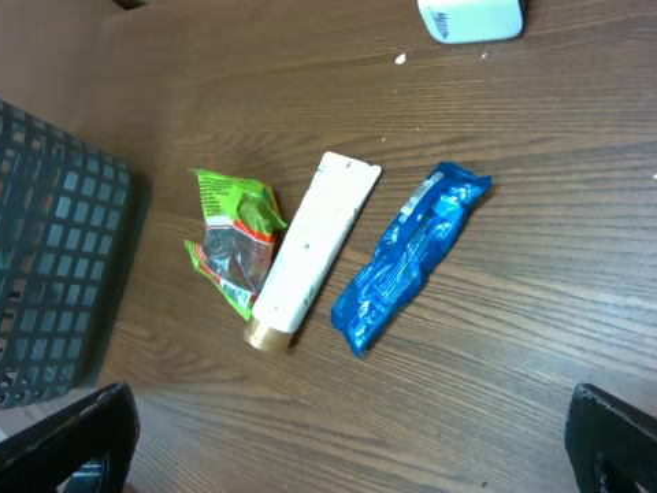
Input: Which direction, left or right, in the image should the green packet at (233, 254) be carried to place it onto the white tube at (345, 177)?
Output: right
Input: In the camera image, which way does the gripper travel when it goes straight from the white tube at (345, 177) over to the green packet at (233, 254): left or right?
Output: left
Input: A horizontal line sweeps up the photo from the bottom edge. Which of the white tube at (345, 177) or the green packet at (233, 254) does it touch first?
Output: the green packet
